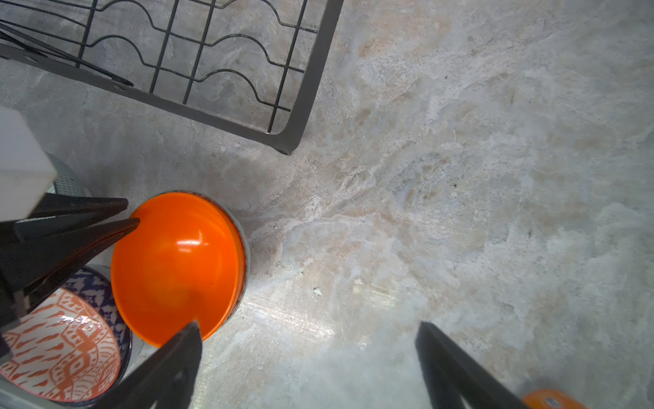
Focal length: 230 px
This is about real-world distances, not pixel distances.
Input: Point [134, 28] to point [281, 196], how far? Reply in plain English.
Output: Roughly 0.244 metres.
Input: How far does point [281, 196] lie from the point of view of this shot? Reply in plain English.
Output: It's 0.240 metres away.
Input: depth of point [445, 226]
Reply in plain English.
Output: Maybe 0.222 metres.
